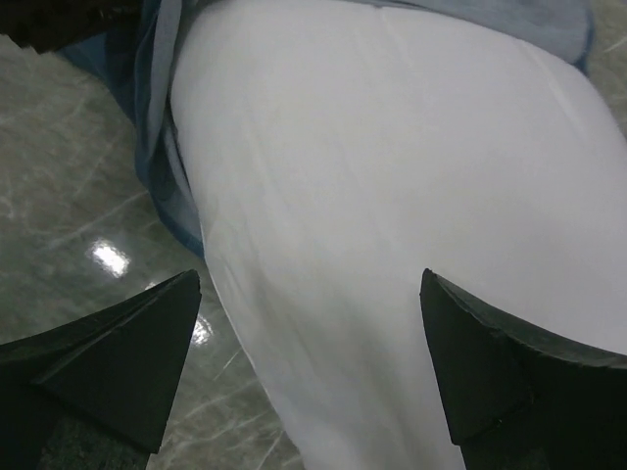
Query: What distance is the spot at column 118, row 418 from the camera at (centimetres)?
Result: It's about 9.1 cm away.
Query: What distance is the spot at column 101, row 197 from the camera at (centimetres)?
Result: It's about 35.9 cm away.
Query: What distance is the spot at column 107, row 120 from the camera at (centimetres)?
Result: It's about 36.8 cm away.
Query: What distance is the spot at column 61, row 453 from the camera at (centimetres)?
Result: It's about 7.5 cm away.
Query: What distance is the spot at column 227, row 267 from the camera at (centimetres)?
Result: It's about 20.1 cm away.
